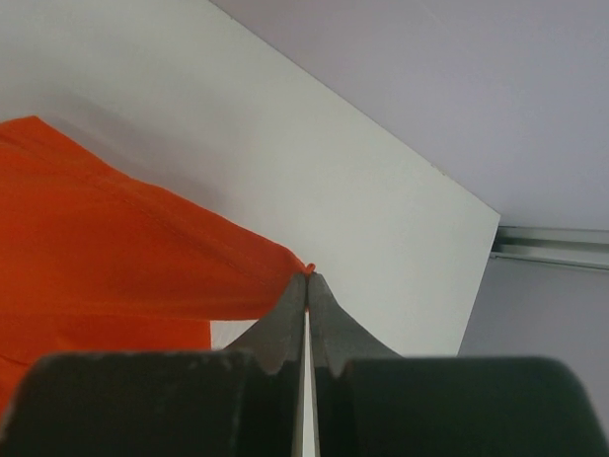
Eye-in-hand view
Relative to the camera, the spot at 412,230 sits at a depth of 31.6 cm.
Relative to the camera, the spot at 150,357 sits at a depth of 3.3 cm.
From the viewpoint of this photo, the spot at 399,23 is 19.2 cm away.
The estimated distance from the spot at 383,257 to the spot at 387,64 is 14.2 cm.
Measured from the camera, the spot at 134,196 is 18.1 cm away.
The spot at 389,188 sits 30.1 cm from the camera.
